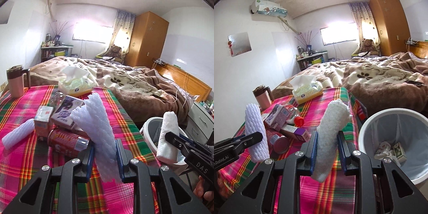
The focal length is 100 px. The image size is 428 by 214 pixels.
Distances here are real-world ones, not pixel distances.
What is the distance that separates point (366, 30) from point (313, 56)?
148.9 cm

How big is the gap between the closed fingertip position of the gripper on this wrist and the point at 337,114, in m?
0.037

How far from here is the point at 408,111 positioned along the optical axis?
0.730ft

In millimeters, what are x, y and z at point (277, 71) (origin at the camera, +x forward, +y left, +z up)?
(1717, 833, 682)

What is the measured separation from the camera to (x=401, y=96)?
0.434 m

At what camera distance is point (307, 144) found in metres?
0.097

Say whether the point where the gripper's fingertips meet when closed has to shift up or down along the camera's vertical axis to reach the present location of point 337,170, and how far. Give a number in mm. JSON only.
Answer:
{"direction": "down", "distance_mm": 82}

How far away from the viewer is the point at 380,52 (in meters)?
1.951

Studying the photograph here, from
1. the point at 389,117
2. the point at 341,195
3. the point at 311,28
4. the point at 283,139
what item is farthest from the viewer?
the point at 311,28

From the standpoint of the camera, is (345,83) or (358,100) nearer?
(358,100)

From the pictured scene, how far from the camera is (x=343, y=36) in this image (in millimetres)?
2088

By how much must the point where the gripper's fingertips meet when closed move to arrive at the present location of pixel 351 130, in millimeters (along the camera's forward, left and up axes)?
(117, -70, -21)

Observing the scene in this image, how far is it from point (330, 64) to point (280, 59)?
1.100m

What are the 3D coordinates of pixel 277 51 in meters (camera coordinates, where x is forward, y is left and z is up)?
(1.680, 0.881, 1.107)

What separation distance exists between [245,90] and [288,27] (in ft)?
6.325

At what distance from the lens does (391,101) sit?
18.03 inches

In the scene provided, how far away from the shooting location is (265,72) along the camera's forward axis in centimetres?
146.1

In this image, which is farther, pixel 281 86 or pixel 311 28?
pixel 311 28

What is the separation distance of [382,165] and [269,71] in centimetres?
188.5

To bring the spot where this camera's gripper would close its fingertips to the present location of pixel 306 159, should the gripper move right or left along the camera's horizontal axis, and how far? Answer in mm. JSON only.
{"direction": "left", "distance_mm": 20}

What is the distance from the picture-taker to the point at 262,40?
128.3cm

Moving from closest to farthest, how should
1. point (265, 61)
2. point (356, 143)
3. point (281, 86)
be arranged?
point (356, 143) → point (281, 86) → point (265, 61)

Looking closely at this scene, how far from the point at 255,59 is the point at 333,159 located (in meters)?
1.737

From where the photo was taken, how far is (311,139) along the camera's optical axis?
0.099 meters

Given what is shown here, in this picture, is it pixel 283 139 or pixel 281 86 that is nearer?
pixel 283 139

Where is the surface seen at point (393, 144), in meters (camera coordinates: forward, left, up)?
(0.282, -0.263, -0.136)

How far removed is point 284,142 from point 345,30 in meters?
2.753
